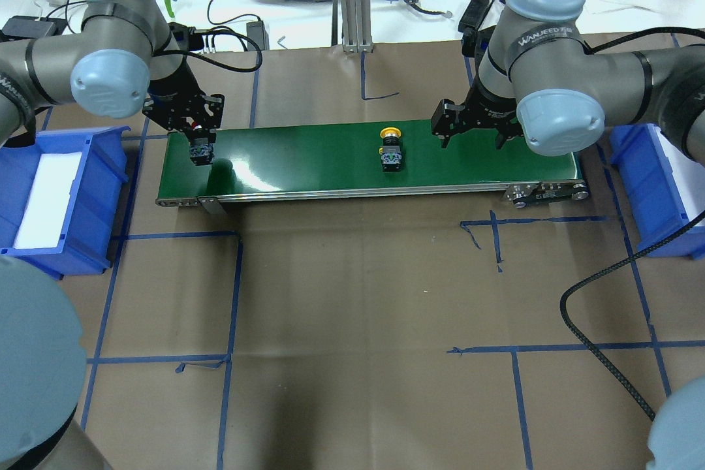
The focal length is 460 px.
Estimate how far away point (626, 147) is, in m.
0.856
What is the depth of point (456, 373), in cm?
76.7
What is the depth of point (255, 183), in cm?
86.2
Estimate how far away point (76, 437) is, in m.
0.335
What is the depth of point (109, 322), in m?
0.834
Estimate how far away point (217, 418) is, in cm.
75.6
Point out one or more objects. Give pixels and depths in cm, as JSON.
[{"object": "aluminium frame post", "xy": [356, 19], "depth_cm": 98.6}]
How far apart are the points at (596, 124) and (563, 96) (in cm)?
4.3
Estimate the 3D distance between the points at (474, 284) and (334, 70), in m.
0.584
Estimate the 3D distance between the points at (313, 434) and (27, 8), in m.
1.439
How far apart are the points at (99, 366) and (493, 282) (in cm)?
71.6
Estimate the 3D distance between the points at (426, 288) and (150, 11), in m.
0.597
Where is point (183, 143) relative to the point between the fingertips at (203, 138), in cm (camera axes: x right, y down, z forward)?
-6.5, -0.6, 7.1
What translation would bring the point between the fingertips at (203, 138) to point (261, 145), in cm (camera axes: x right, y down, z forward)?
9.2, -0.1, 6.4
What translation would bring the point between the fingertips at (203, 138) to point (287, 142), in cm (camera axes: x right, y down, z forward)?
14.4, -0.5, 6.2
